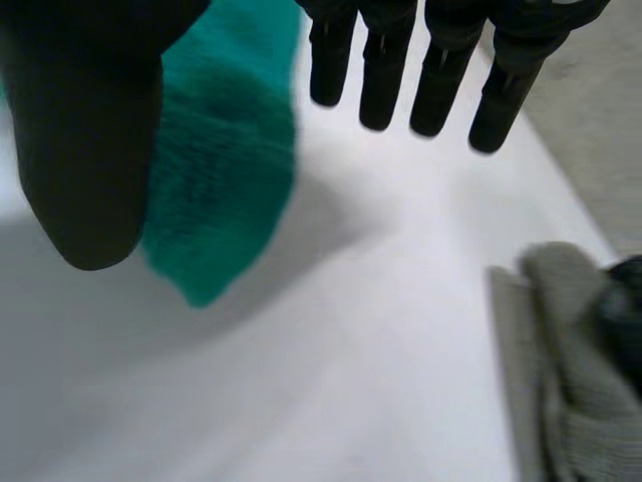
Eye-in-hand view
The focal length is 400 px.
Query: If I'm looking through this camera, how far away is pixel (44,279)?
a. 213 millimetres
b. 551 millimetres
c. 132 millimetres
d. 343 millimetres
Result: c
Query: Camera-to-pixel (545,439) range?
a. 55 millimetres
b. 89 millimetres
c. 233 millimetres
d. 144 millimetres
Result: c
Query: does pixel (428,262) exceed 500 millimetres in distance from the camera
a. No
b. Yes
Result: a
